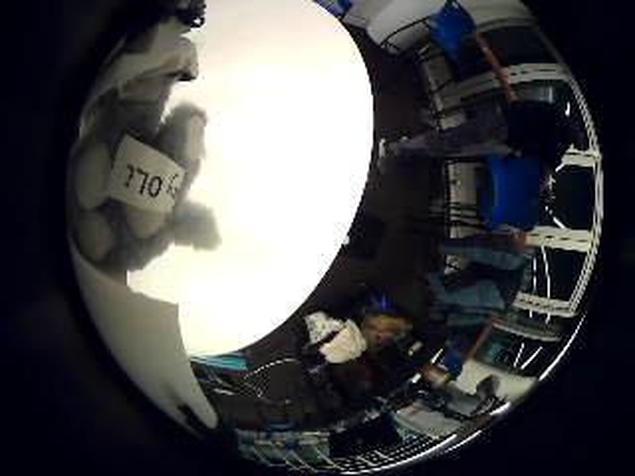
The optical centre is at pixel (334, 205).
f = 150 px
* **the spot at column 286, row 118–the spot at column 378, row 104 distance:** 1.34 meters.
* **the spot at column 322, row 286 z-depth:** 1.00 meters.
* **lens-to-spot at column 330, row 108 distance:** 0.23 meters.
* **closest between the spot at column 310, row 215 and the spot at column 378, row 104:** The spot at column 310, row 215.
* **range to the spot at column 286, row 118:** 0.20 meters.
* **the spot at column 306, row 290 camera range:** 0.22 meters.
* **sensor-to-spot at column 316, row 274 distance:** 0.23 meters.
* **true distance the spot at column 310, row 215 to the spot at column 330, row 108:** 0.18 meters.
